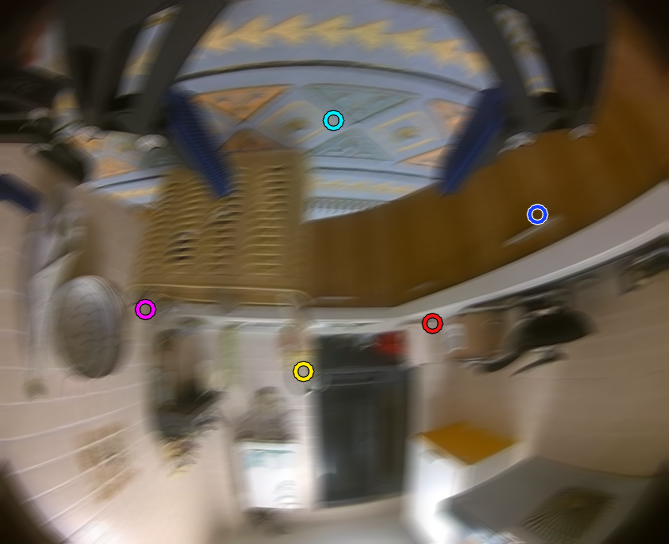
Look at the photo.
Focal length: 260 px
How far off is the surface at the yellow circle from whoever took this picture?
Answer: 146.9 cm
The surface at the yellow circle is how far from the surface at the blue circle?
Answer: 144.0 cm
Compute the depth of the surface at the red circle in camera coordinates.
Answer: 137.7 cm
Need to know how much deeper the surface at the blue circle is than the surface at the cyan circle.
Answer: 17.5 cm
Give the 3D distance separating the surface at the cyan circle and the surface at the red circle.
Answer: 137.9 cm
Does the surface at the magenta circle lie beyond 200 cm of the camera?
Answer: nope
